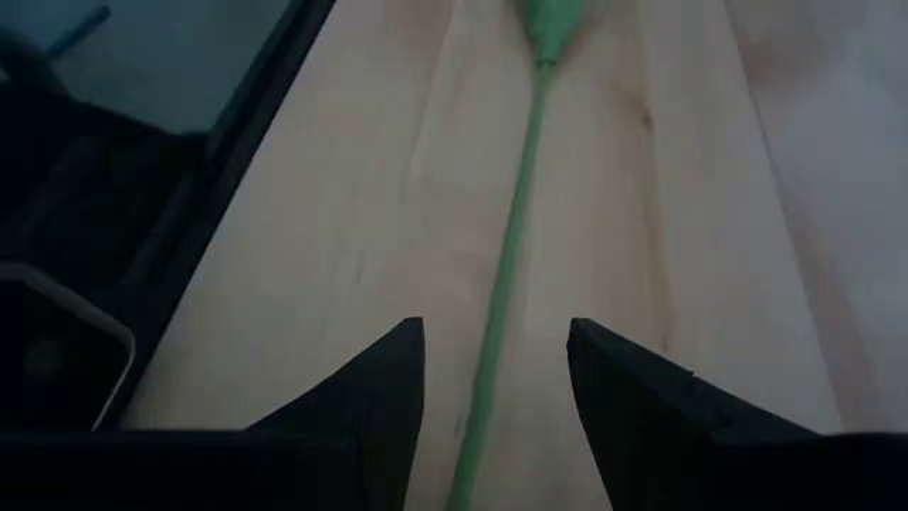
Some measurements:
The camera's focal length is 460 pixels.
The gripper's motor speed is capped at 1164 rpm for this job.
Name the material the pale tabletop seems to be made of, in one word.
Wood

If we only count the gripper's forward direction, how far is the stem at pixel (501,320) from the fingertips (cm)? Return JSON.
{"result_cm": 2.7}

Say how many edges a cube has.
Twelve edges

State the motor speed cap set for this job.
1164 rpm

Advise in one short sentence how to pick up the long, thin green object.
Close the jaws gently around its thin shaft and lift slowly so it doesn't bend.

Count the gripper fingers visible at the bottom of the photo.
Two fingers

